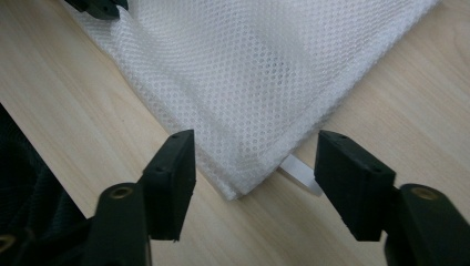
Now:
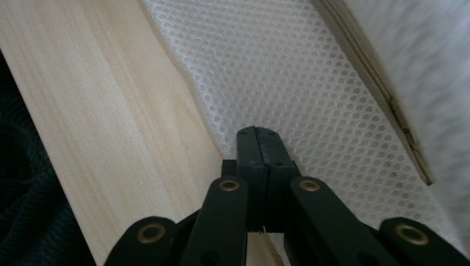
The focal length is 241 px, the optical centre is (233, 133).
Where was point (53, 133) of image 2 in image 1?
[37, 136]
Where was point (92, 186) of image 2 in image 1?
[68, 163]
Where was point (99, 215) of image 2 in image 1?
[76, 180]
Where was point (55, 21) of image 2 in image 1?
[23, 64]
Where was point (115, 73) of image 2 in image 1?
[68, 86]
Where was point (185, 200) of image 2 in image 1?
[128, 154]
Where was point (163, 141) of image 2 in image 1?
[107, 121]
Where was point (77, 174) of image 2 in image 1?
[57, 158]
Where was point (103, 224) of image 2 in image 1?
[80, 185]
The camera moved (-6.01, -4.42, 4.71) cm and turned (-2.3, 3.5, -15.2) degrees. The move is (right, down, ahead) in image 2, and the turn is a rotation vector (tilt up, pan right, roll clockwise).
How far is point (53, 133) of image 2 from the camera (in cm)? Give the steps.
Same point in image 1: (37, 136)
Lens distortion: small
Corrected for the turn = (37, 136) rotated by (2.3, -3.5, 15.2) degrees = (18, 70)
Parallax in y = 70 - 133 = -63 px
Pixels from centre = 70 - 133 = -63 px
Depth = (focal length * move down - pixels from centre * move ahead) / parallax = (241 * (-4.42) - (-63) * 4.71) / (-63) = (-1065.22 - (-296.73)) / (-63) = -768.49 / (-63) = 12.2 cm
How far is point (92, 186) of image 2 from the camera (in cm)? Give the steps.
Same point in image 1: (68, 163)
Lens distortion: small
Corrected for the turn = (68, 163) rotated by (2.3, -3.5, 15.2) degrees = (45, 106)
Parallax in y = 106 - 186 = -80 px
Pixels from centre = 106 - 133 = -27 px
Depth = (focal length * move down - pixels from centre * move ahead) / parallax = (241 * (-4.42) - (-27) * 4.71) / (-80) = (-1065.22 - (-127.17)) / (-80) = -938.05 / (-80) = 11.7 cm
